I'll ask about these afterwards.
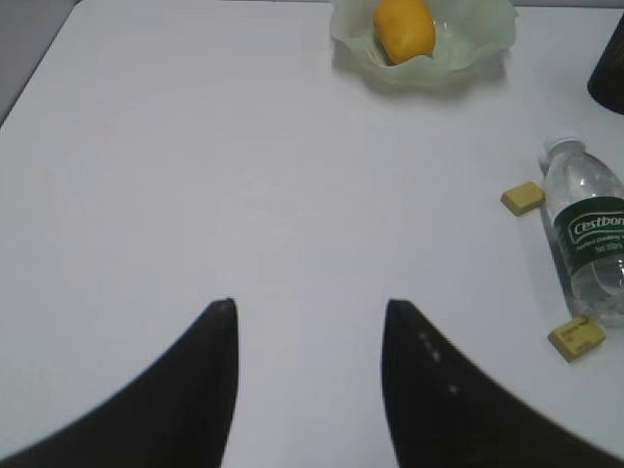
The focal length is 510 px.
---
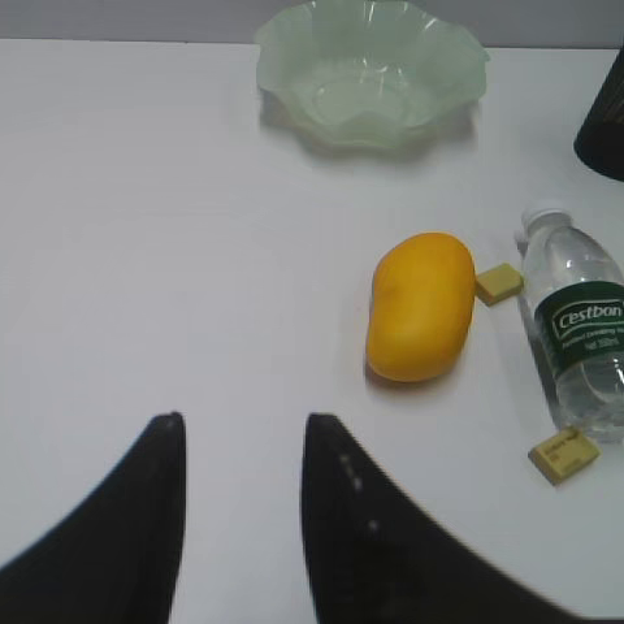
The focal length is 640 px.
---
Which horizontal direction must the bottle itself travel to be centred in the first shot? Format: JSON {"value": "left"}
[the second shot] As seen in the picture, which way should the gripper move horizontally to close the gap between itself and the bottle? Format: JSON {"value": "right"}
